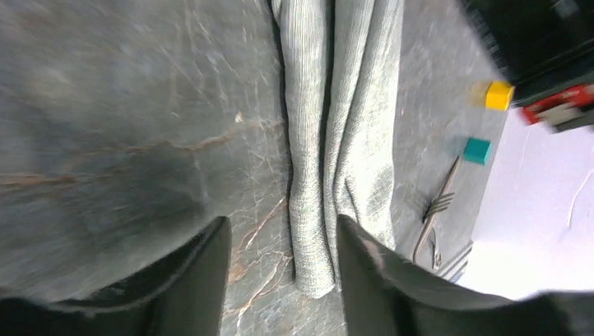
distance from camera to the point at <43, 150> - 97 mm
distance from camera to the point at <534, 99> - 118 mm
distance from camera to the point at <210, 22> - 129 mm
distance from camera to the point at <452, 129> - 400 mm
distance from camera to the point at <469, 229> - 654 mm
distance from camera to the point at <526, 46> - 120 mm
